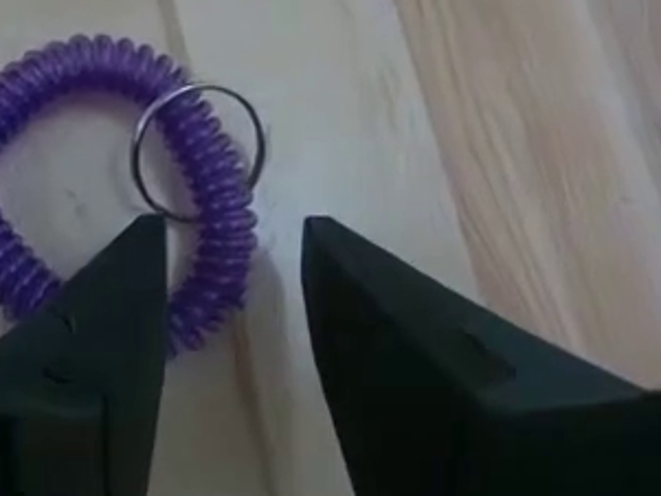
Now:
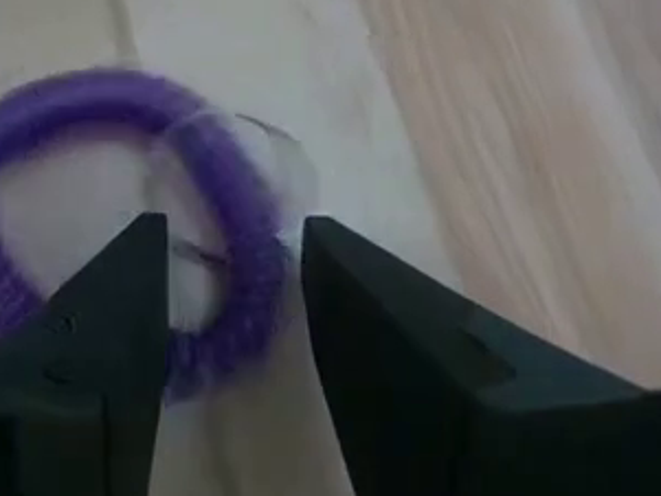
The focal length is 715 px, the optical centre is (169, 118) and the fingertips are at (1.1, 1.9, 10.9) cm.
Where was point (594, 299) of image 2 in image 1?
[593, 292]
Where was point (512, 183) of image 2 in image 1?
[525, 178]
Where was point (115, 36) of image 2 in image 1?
[161, 17]
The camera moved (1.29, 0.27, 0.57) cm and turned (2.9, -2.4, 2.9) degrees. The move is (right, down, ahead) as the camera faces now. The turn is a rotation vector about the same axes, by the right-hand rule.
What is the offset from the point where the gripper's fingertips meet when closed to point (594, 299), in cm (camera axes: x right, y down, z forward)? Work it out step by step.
Match in image 1: (593, 292)
Lens distortion: small
With the camera's turn undone = (593, 292) rotated by (-2.9, 2.4, -2.9) degrees = (650, 313)
Parallax in x = 650 - 594 = 56 px
Pixels from centre = 650 - 169 = 481 px
Depth = (focal length * move right - pixels from centre * move ahead) / parallax = (715 * 1.29 - 481 * 0.57) / 56 = (922.35 - 274.17) / 56 = 648.18 / 56 = 11.6 cm
Right of the camera = (x - centre x) * depth / focal length = (594 - 169) * 11.6 / 715 = 6.9 cm
Down from the camera = (y - centre y) * depth / focal length = (299 - 118) * 11.6 / 715 = 2.9 cm
Offset = (right, down, depth) - fingertips = (6.9, 2.9, 11.6) - (1.1, 1.9, 10.9) = (5.8, 1.0, 0.7) cm
Between the fingers? no
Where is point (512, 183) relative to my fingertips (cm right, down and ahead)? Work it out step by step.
Match in image 1: (525, 178)
Lens distortion: small
With the camera's turn undone = (525, 178) rotated by (-2.9, 2.4, -2.9) degrees = (569, 197)
Parallax in x = 569 - 512 = 57 px
Pixels from centre = 569 - 169 = 400 px
Depth = (focal length * move right - pixels from centre * move ahead) / parallax = (715 * 1.29 - 400 * 0.57) / 57 = (922.35 - 228) / 57 = 694.35 / 57 = 12.2 cm
Right of the camera = (x - centre x) * depth / focal length = (512 - 169) * 12.2 / 715 = 5.9 cm
Down from the camera = (y - centre y) * depth / focal length = (183 - 118) * 12.2 / 715 = 1.1 cm
Offset = (right, down, depth) - fingertips = (5.9, 1.1, 12.2) - (1.1, 1.9, 10.9) = (4.8, -0.8, 1.3) cm
Between the fingers? maybe
